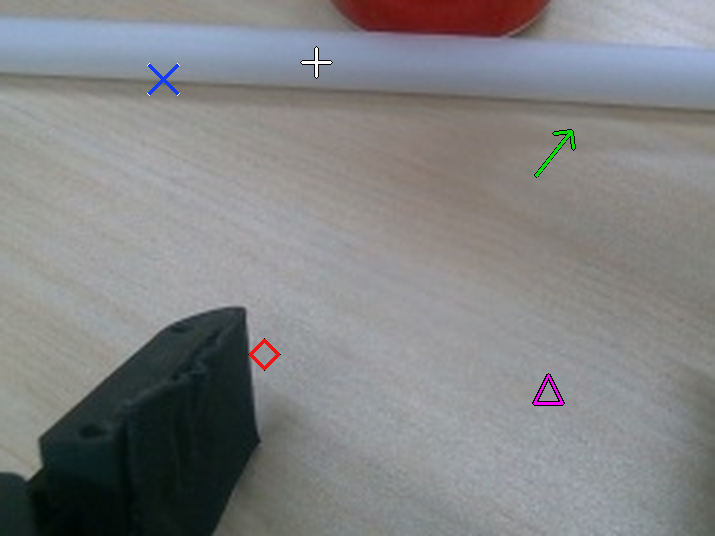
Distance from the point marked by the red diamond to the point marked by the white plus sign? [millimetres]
~68 mm
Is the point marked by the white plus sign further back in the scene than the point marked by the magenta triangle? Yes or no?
yes
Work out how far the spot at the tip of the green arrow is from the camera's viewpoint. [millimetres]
~132 mm
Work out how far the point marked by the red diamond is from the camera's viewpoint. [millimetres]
~114 mm
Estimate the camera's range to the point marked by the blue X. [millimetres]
~153 mm
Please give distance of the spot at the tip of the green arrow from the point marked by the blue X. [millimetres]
~93 mm
